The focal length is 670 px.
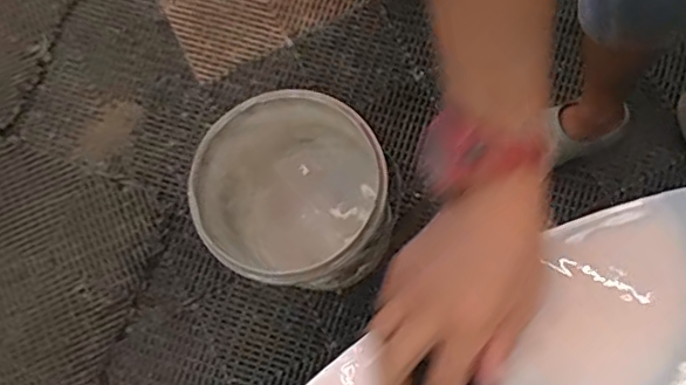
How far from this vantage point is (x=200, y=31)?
4.913 ft

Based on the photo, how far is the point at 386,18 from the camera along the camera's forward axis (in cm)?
143.3

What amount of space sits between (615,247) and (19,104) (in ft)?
4.37

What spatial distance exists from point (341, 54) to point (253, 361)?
0.64 meters

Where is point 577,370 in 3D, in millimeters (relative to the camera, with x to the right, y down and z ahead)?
(159, 120, 426)

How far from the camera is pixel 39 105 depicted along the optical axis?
1493mm

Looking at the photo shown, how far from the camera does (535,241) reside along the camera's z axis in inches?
16.30

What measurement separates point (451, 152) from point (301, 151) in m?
0.85

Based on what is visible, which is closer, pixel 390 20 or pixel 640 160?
pixel 640 160

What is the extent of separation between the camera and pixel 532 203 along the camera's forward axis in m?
0.41

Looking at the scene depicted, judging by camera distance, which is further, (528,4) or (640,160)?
(640,160)

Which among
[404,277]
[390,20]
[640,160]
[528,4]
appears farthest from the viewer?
[390,20]

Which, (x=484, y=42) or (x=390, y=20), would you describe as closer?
(x=484, y=42)

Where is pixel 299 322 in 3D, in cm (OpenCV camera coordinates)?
(-7.7, 24.9, 127.6)

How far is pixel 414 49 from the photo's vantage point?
1.40 m

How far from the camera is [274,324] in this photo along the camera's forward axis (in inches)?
50.68

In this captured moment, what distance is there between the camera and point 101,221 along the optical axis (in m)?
1.40

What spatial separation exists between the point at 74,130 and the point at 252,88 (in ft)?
1.21

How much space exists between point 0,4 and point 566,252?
1448 millimetres

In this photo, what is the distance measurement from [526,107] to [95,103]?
1.25m

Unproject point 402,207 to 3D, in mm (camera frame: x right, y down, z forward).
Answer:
(121, 32, 1303)

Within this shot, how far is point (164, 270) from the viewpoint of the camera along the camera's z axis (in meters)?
1.35

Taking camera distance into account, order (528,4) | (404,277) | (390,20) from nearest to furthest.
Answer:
(528,4) → (404,277) → (390,20)
